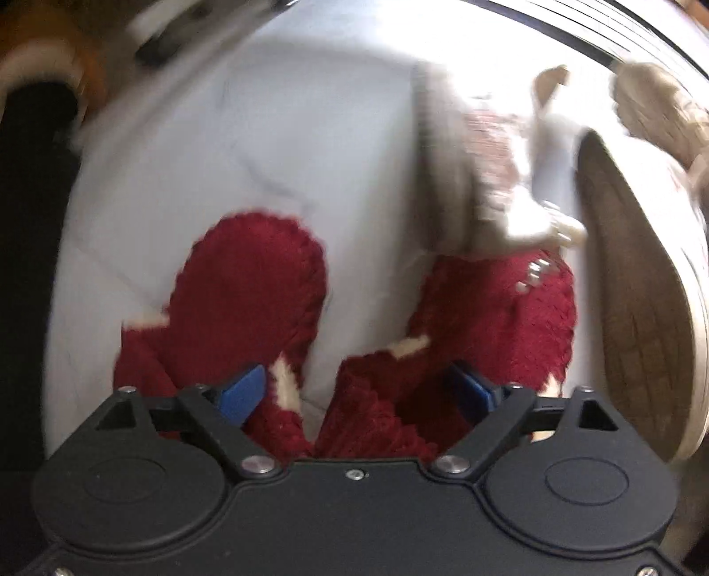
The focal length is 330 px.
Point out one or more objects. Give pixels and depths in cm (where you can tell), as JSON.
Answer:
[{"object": "red knitted slippers", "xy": [248, 284]}, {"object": "floor", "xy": [266, 133], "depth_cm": 24.4}]

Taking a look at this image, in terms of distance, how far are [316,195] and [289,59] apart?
0.567ft

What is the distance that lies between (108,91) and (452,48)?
390 millimetres

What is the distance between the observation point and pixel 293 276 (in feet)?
0.484

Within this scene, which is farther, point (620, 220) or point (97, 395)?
point (97, 395)

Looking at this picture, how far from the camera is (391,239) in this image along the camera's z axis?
217 millimetres

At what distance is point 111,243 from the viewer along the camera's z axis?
0.734ft

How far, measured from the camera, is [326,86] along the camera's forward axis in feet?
0.837

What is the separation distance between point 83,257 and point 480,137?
0.315m

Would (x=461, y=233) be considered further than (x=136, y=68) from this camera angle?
No

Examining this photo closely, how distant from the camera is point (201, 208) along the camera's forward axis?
8.99 inches

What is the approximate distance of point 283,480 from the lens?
5.4 centimetres

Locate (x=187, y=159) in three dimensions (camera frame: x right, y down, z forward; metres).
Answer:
(-0.145, -0.113, 0.241)

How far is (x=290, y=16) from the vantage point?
0.291 metres

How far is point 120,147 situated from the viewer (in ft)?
0.820

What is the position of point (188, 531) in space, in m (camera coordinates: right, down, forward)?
(-0.027, 0.038, 0.037)

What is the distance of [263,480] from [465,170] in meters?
0.109

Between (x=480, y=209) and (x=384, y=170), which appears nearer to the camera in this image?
(x=480, y=209)
